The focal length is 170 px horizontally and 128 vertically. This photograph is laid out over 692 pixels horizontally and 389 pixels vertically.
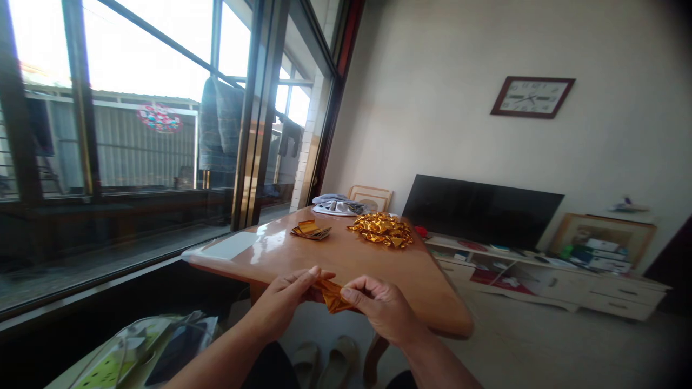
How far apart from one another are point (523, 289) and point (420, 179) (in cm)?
424.4

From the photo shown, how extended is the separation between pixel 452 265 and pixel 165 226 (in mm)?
2901

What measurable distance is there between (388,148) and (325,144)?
2.105ft

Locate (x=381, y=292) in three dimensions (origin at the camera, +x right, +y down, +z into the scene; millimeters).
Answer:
(52, 192, 269)

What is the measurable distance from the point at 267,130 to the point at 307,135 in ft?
3.14

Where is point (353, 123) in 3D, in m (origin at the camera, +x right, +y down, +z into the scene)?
(0.058, -1.078, 1.838)

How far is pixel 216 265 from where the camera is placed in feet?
1.64

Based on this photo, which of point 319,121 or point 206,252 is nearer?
point 206,252

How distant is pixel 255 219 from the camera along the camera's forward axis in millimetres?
1133

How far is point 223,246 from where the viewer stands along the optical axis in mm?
604

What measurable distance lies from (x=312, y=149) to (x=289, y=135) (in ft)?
4.51

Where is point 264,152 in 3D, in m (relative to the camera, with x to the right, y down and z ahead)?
(-0.469, -0.354, 0.975)

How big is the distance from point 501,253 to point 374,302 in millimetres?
2029

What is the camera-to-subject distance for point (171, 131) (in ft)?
5.71

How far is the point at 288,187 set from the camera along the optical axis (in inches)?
92.99

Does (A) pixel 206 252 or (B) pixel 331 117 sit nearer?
(A) pixel 206 252

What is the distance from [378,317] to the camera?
236mm

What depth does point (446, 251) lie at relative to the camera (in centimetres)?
167.1

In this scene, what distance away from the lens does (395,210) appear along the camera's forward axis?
1863 millimetres

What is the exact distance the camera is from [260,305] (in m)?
0.24
